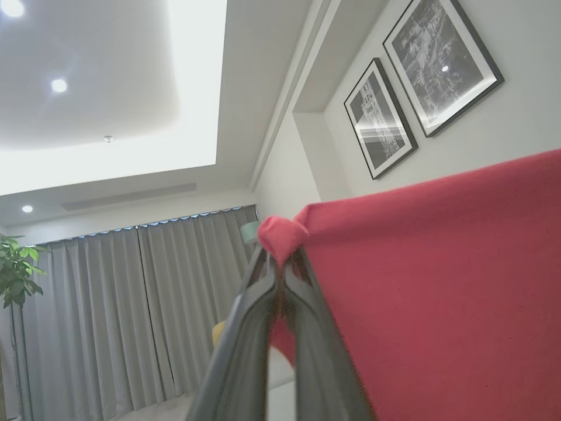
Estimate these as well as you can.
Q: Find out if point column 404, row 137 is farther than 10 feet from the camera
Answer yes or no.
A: no
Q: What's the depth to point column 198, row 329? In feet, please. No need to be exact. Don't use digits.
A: eleven feet
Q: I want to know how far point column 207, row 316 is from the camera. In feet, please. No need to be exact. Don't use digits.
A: twelve feet
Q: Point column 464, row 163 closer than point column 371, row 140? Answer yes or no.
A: yes
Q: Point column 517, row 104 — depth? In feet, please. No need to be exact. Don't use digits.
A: four feet
